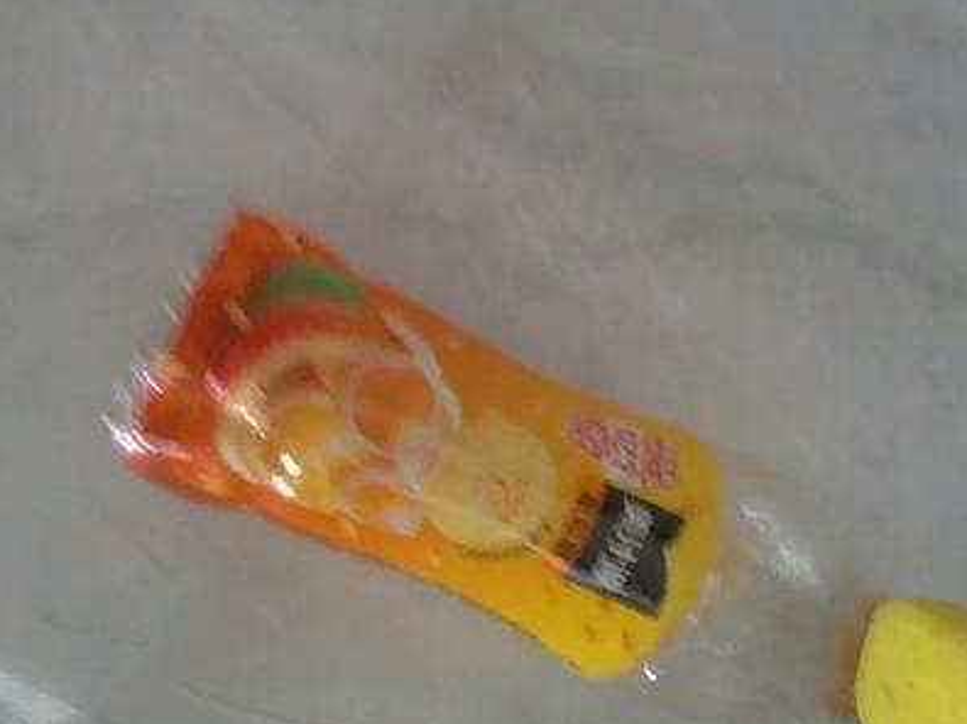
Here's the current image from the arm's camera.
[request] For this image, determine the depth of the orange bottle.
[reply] 198 mm
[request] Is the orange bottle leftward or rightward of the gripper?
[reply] Right
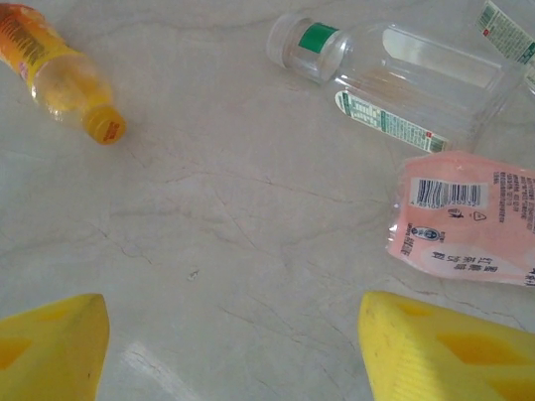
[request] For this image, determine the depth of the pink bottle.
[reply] 191 mm
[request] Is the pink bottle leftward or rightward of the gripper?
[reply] Right
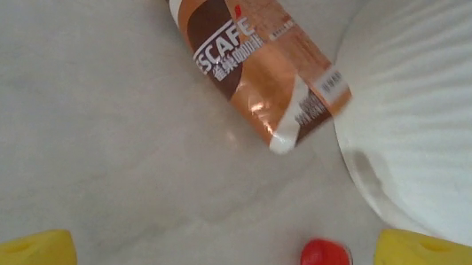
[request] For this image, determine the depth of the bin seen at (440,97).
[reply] 174 mm
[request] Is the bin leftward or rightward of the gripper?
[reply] Right
